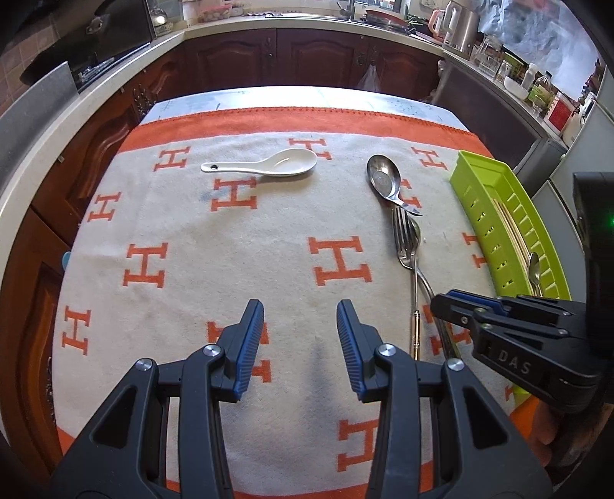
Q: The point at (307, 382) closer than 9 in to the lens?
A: yes
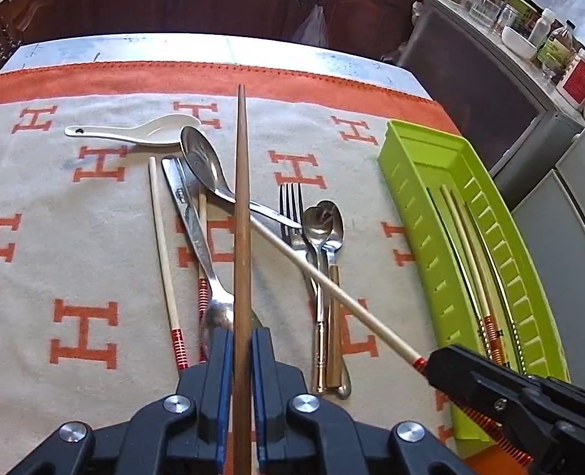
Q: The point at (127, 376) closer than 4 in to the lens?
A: no
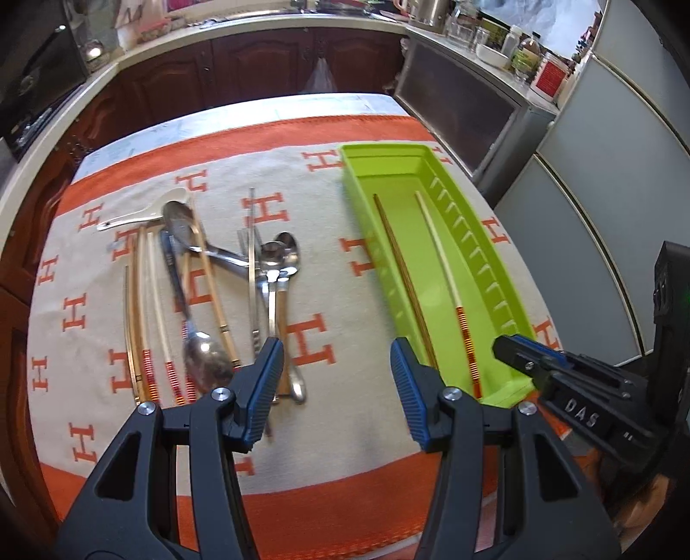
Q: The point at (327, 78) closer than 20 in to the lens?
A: no
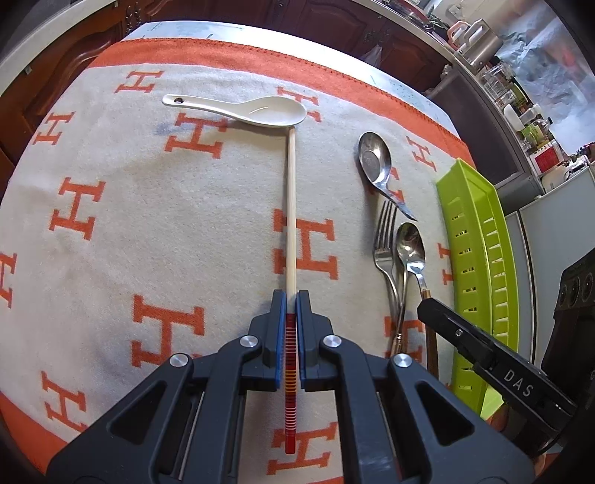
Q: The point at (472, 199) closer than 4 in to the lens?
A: no
